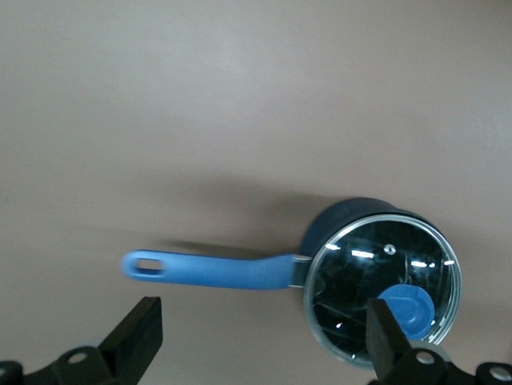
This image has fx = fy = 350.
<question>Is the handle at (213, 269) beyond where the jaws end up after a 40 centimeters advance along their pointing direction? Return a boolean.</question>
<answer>False</answer>
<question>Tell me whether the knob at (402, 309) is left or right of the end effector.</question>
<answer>My answer: right.</answer>
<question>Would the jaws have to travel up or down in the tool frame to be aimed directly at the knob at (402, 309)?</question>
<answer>In the tool frame, pointing straight at the knob at (402, 309) requires the gripper to move down.</answer>
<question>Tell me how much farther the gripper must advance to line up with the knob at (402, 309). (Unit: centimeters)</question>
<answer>Roughly 14.8 centimeters.</answer>
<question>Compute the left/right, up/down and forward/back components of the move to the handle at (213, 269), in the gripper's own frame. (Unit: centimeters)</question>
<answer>The gripper should go 6.3 centimeters left, 4.8 centimeters down and 17.4 centimeters forward.</answer>
